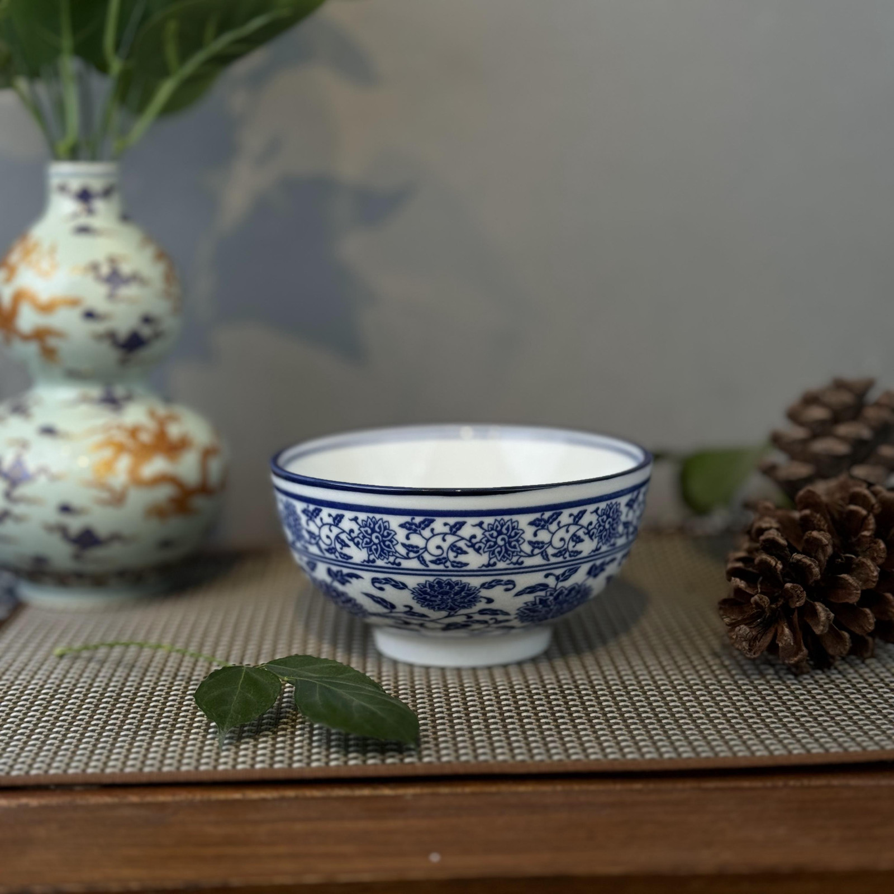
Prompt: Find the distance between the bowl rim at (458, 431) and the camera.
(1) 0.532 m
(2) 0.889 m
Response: 1

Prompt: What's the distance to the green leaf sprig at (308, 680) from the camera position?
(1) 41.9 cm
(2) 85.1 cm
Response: 1

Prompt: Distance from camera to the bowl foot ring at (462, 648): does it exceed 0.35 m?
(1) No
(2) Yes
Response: 2

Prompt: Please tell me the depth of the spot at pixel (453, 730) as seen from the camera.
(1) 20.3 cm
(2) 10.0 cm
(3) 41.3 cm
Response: 3

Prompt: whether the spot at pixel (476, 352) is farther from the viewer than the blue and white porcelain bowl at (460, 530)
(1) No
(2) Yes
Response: 2

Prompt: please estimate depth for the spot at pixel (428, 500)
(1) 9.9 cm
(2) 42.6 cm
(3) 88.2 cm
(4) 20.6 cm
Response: 2

